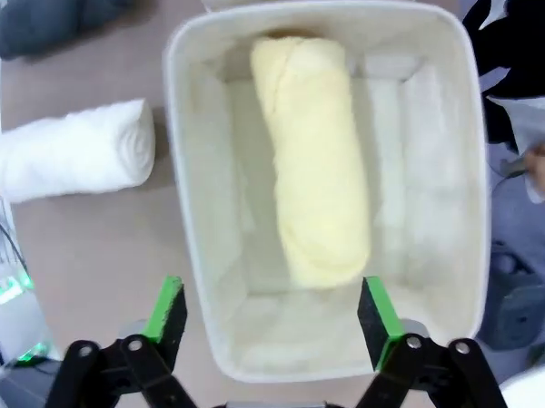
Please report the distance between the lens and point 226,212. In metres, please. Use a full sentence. The estimated depth of point 226,212 from the camera is 0.307 m.
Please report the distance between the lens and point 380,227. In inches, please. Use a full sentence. Seen from the camera, point 380,227 lies at a depth of 13.2 in.
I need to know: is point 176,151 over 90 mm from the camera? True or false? True
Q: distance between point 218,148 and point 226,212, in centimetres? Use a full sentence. From point 218,148 to point 226,212 it is 6.2 cm.
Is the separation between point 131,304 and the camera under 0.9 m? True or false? True
